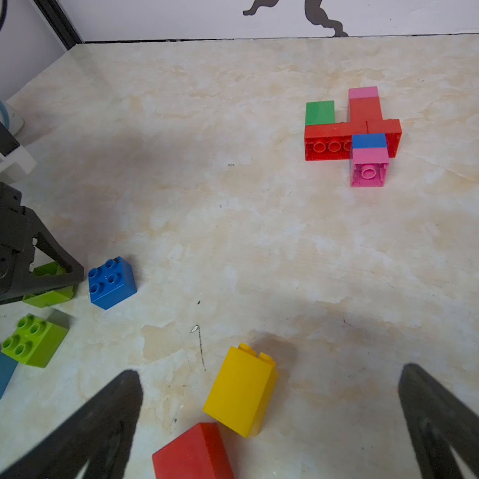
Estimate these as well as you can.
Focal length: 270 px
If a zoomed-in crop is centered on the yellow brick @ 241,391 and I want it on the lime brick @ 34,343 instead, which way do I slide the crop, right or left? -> Left.
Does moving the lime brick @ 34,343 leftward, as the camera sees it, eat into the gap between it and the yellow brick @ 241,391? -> No.
